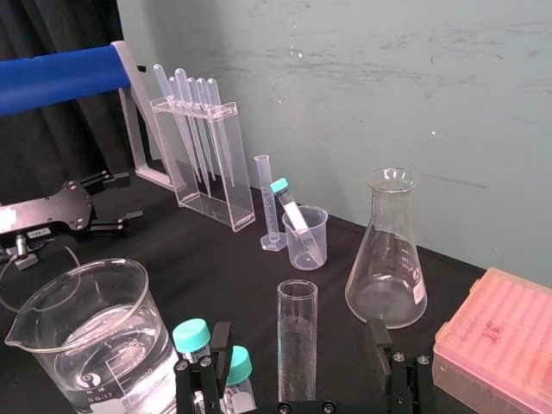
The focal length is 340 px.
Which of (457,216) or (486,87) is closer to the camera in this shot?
(486,87)

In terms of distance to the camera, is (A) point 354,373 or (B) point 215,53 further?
(B) point 215,53

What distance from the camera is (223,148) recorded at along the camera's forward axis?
19.02 inches

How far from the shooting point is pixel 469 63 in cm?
54.7

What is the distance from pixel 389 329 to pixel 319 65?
0.611 metres

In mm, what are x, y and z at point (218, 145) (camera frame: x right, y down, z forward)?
(-85, -94, 475)

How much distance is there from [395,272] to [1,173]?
119.9 centimetres

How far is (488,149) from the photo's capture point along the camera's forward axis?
1.911 feet

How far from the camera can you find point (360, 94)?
0.715 meters

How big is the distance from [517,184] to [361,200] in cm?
33.6

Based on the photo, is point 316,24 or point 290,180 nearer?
point 316,24

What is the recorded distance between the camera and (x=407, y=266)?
0.321m

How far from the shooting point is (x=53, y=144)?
1011 millimetres

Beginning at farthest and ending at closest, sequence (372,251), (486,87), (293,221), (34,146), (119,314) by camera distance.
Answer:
(34,146) > (486,87) > (293,221) > (372,251) > (119,314)

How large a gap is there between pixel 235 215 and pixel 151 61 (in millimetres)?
1058

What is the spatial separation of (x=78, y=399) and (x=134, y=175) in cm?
63.1

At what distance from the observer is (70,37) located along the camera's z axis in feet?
2.581

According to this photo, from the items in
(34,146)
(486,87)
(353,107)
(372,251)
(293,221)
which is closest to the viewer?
(372,251)

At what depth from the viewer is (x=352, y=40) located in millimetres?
677

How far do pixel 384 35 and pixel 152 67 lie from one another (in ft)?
3.302

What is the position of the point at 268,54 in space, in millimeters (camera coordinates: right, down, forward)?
(-27, -398, 854)

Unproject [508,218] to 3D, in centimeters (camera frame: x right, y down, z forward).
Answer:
(41.3, 1.1, 60.8)

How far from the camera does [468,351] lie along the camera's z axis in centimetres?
25.7
